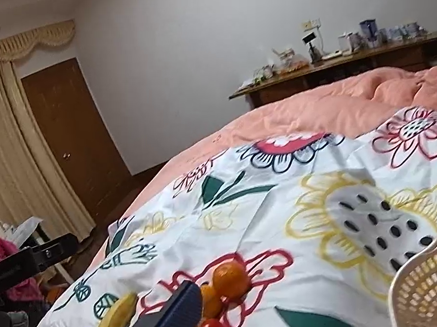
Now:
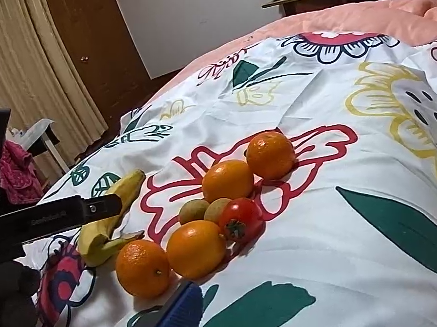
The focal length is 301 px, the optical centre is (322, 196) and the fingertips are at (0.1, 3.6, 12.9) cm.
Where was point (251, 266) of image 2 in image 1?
out of view
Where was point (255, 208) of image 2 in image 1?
[221, 325]
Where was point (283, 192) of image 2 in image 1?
[241, 310]
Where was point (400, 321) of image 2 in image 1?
out of view
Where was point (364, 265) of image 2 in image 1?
out of view
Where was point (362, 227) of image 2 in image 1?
out of view
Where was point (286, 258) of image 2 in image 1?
out of view
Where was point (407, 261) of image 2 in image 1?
out of view
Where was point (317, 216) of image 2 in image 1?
out of view
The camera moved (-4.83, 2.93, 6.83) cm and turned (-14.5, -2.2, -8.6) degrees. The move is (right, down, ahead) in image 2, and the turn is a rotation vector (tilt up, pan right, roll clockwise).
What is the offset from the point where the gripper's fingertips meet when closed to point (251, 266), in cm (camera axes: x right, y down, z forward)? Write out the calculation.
Match in image 1: out of view, so can't triangulate
Depth by eye ≈ 16.1 cm
Right of the camera ≈ -3.9 cm
Down from the camera ≈ 3.9 cm
From the fingertips = (right, down, depth) - fingertips = (-3.9, 3.9, 16.1) - (0.1, 3.6, 12.9) = (-4.0, 0.3, 3.2) cm
Would closing now pinch that exact spot? no
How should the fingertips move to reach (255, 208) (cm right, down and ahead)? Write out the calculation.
Match in image 1: (221, 325)
Lens distortion: too large to triangulate
Depth by eye ≈ 19.1 cm
Right of the camera = (x - centre x) * depth / focal length = (255 - 322) * 19.1 / 301 = -4.3 cm
Down from the camera = (y - centre y) * depth / focal length = (208 - 196) * 19.1 / 301 = 0.8 cm
From the fingertips = (right, down, depth) - fingertips = (-4.3, 0.8, 19.1) - (0.1, 3.6, 12.9) = (-4.4, -2.8, 6.2) cm
Would closing now pinch that exact spot? no
